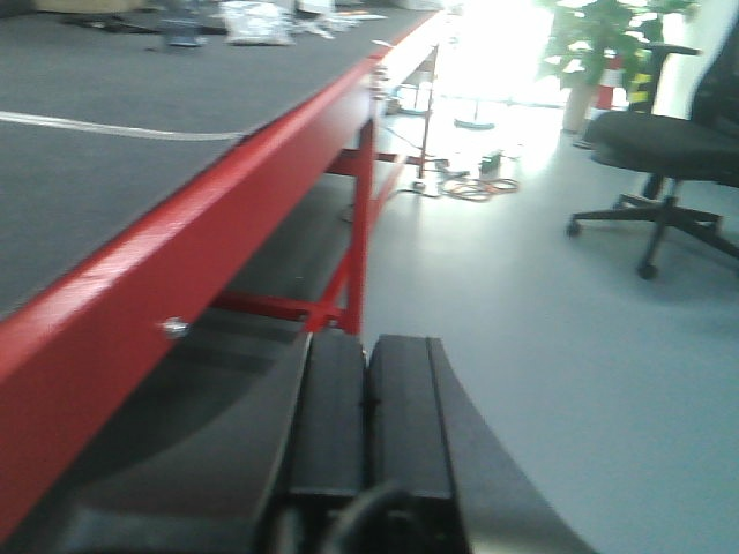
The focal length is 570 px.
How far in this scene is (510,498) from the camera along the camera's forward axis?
0.244 ft

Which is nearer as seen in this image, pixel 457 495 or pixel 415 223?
pixel 457 495

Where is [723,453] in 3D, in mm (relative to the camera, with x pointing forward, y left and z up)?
(1302, -831, -456)

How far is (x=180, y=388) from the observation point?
1400mm

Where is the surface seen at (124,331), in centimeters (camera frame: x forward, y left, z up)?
(35.2, 14.1, -4.9)

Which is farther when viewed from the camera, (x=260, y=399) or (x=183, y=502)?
(x=260, y=399)

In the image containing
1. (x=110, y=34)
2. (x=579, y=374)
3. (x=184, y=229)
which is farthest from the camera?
(x=579, y=374)

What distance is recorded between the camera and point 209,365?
148.0 centimetres

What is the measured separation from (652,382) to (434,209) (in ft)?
3.835

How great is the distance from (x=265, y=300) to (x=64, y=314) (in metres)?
1.256

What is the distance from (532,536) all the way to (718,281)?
2.291 meters

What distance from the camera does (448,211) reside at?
2451 millimetres

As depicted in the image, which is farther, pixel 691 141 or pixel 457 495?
pixel 691 141

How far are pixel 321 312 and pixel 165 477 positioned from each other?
4.616 ft

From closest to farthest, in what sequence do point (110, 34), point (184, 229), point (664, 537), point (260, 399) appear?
point (260, 399)
point (184, 229)
point (664, 537)
point (110, 34)

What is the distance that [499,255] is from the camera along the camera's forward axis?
2100mm

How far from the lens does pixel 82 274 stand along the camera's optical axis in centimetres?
34.5

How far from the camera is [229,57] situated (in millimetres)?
1056

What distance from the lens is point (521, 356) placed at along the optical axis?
158.5 cm

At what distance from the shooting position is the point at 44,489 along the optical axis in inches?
12.32

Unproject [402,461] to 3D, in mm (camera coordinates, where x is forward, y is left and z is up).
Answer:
(82, -7, -30)

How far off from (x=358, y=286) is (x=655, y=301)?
105.0 centimetres

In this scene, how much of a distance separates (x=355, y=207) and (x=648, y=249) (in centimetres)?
123.9
